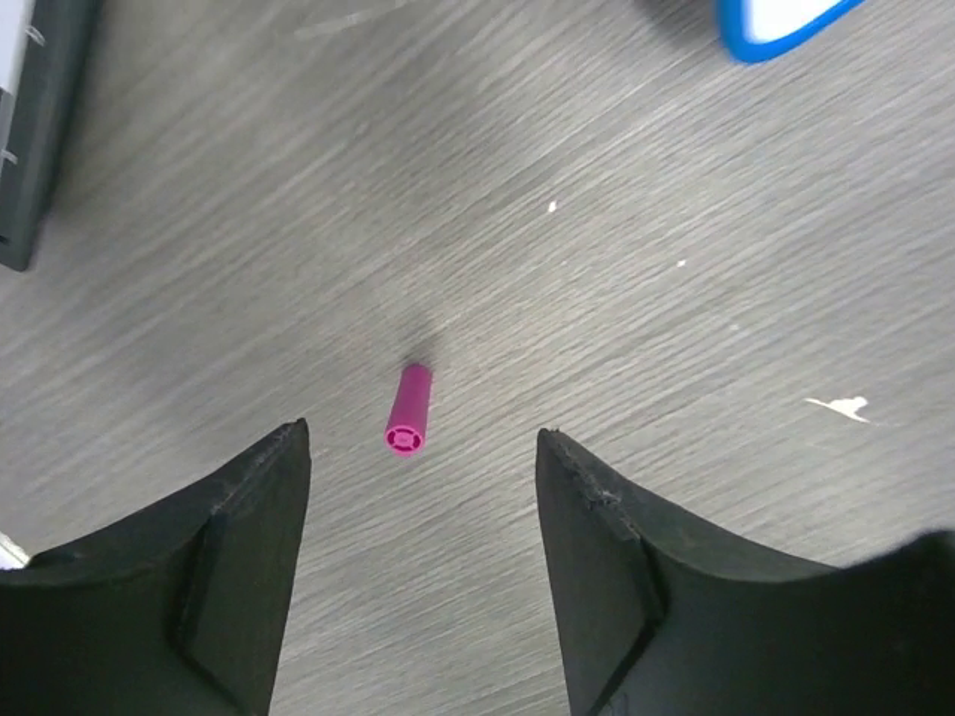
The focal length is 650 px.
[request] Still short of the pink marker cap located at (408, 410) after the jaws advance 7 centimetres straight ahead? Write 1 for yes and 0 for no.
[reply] 0
